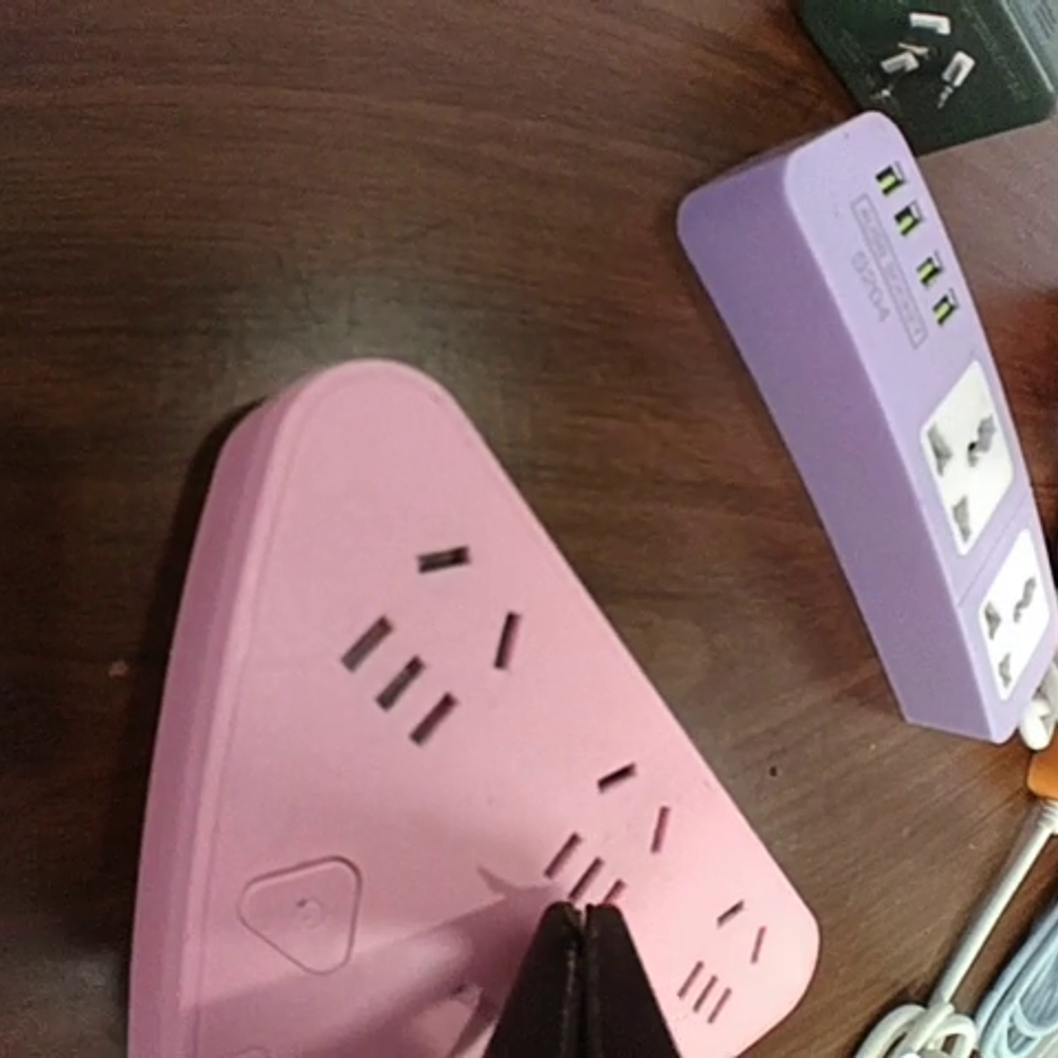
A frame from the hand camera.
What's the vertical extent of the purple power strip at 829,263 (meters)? 0.031
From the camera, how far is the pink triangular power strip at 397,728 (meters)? 0.082
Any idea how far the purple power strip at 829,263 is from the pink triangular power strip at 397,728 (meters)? 0.106
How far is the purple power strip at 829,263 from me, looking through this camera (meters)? 0.122
